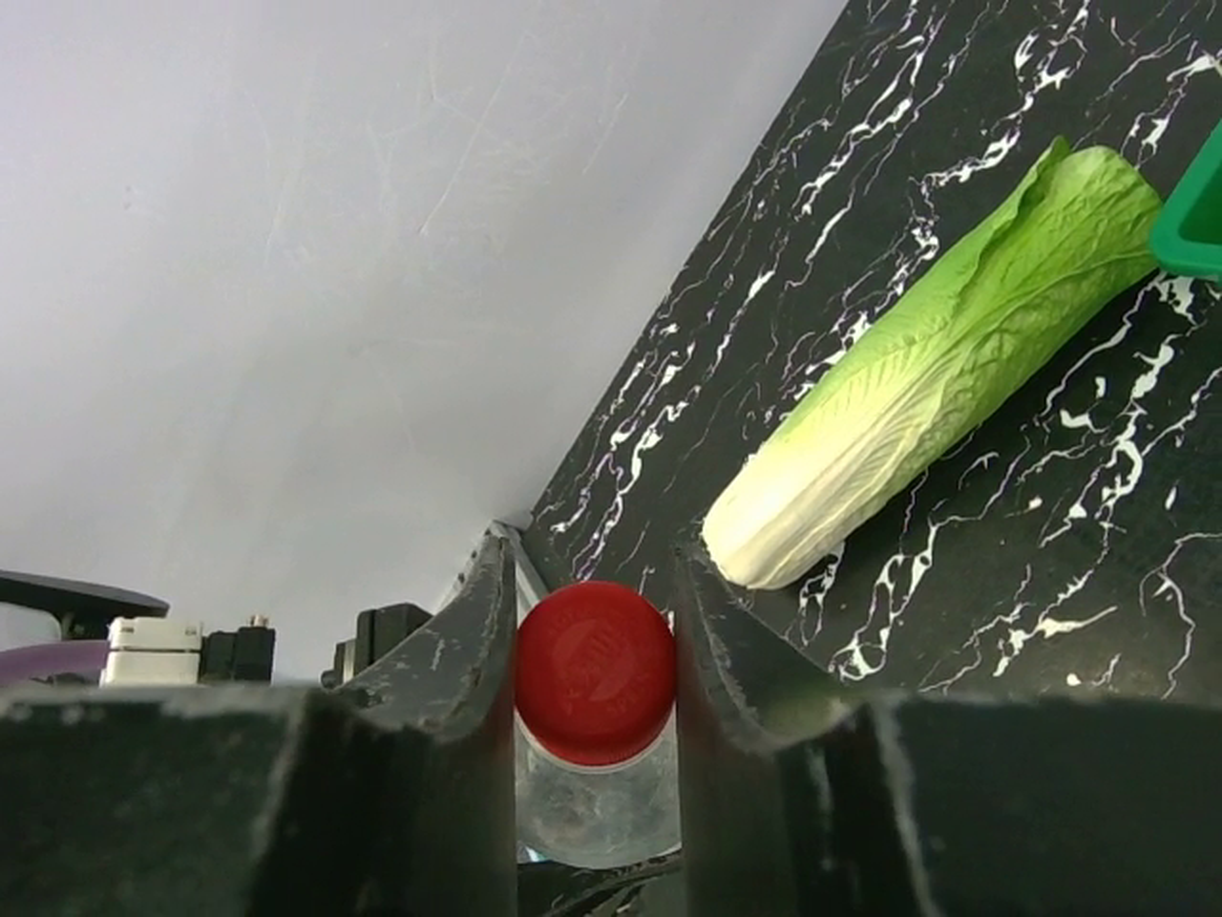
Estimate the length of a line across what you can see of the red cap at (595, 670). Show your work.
Real span ≈ 3.0 cm
Edges: (595, 583), (595, 765)
Span in pixels = 765 − 583 = 182 px
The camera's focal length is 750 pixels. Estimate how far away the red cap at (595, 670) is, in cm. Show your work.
Distance from the camera = focal length × real span ÷ span in pixels = 750 × 3.0 ÷ 182 = 12.4 cm
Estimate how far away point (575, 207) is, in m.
0.68
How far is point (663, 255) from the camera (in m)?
0.72
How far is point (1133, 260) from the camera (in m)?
0.35
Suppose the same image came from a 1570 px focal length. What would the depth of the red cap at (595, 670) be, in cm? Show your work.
Distance from the camera = focal length × real span ÷ span in pixels = 1570 × 3.0 ÷ 182 = 25.9 cm
